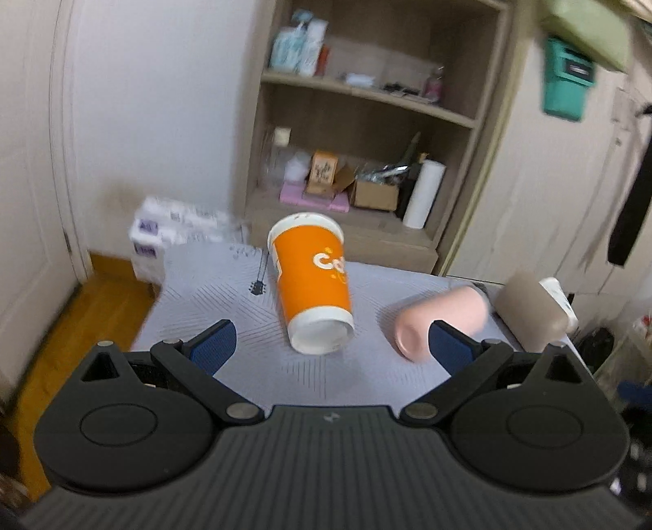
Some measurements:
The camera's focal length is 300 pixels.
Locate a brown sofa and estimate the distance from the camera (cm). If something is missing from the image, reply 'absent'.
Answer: absent
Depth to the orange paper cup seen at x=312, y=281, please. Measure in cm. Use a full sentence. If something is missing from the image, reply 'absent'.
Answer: The orange paper cup seen at x=312, y=281 is at a depth of 27.3 centimeters.
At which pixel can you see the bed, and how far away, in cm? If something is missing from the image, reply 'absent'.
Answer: absent
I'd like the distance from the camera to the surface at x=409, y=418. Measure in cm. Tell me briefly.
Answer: The surface at x=409, y=418 sits 5.7 centimeters from the camera.
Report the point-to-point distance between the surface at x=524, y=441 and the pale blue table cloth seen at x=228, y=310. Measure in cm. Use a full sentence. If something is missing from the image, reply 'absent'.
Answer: Measured in 3D, the distance from the surface at x=524, y=441 to the pale blue table cloth seen at x=228, y=310 is 30.1 centimeters.
